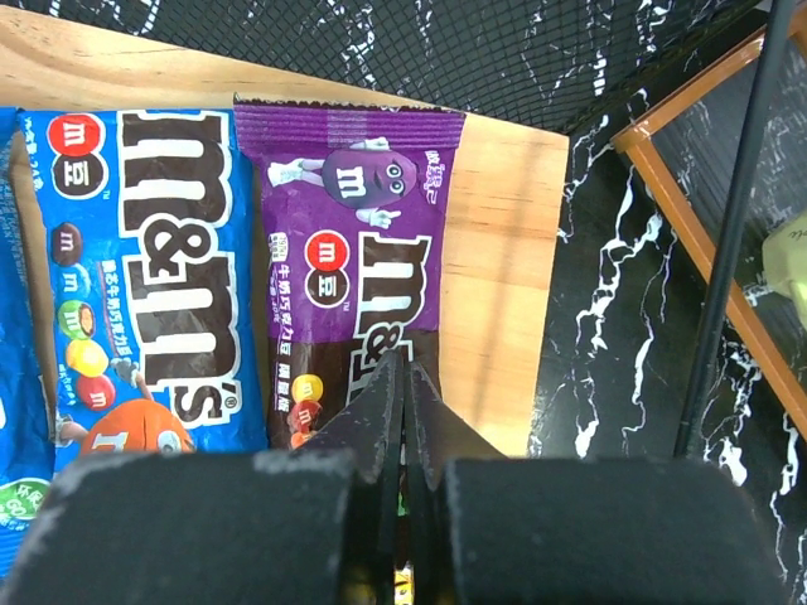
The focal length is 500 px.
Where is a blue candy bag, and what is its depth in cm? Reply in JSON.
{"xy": [144, 192], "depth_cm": 12.4}
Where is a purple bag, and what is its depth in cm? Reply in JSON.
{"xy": [354, 177], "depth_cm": 12.6}
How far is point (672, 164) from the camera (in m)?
0.36
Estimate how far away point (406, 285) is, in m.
0.13
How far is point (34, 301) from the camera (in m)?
0.14
